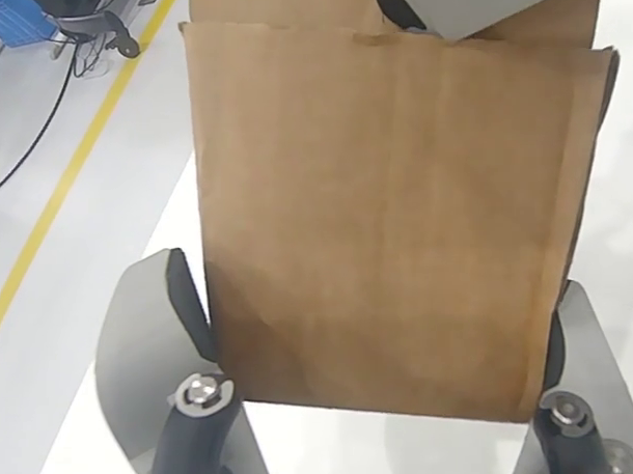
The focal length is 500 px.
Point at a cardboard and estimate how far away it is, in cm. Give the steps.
Position in the image: (390, 188)
Edges: (197, 164), (583, 196)
Span in the image = √((583 - 197)² + (196 - 164)²) = 387 px
Real span ≈ 8.0 cm
Distance = focal length · real span / span in the image = 500 · 8.0 / 387 = 10.3 cm
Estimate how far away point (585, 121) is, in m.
0.097
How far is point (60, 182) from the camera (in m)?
1.735
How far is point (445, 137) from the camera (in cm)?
9.8
